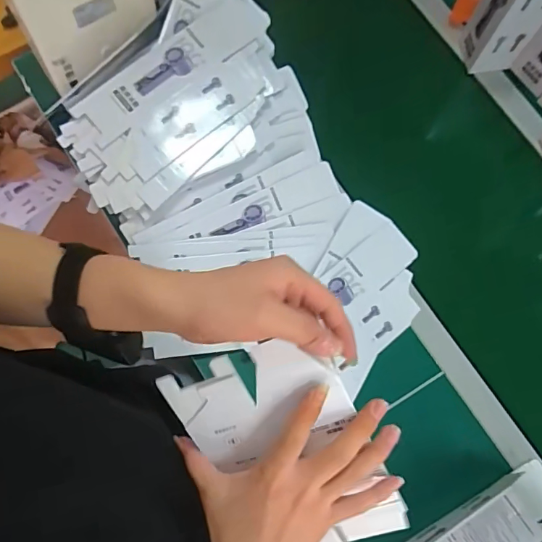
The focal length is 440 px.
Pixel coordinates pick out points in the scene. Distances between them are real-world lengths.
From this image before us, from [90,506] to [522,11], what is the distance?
842 mm

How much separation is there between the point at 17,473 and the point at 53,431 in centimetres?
3.6

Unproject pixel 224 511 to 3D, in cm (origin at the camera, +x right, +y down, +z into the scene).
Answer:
(-3.9, 19.7, 32.4)

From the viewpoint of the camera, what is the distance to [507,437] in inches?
24.24

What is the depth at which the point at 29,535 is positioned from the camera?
258 mm

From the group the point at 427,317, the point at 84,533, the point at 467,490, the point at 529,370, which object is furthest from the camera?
the point at 529,370

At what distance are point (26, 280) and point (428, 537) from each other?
1.768 feet

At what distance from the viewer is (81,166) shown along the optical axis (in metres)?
0.623

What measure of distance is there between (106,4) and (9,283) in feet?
1.668

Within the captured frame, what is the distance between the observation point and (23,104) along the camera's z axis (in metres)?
1.503

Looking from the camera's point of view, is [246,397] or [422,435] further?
[422,435]

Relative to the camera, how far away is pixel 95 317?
1.083 feet

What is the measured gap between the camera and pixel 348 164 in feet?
3.490

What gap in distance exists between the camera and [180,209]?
2.099ft

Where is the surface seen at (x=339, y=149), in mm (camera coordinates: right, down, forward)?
(143, -249, 1051)

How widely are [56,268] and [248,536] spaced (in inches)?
10.14

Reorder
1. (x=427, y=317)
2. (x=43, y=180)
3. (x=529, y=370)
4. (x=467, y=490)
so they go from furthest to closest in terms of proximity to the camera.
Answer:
1. (x=43, y=180)
2. (x=529, y=370)
3. (x=427, y=317)
4. (x=467, y=490)

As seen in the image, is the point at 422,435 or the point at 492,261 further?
the point at 492,261

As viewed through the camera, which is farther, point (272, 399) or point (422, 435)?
point (422, 435)

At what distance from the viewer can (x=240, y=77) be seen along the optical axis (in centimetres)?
67.6

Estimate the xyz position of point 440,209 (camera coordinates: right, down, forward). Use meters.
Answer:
(0.363, -0.116, 1.029)

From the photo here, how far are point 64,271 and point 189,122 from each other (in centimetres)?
36.9

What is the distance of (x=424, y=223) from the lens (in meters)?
1.055
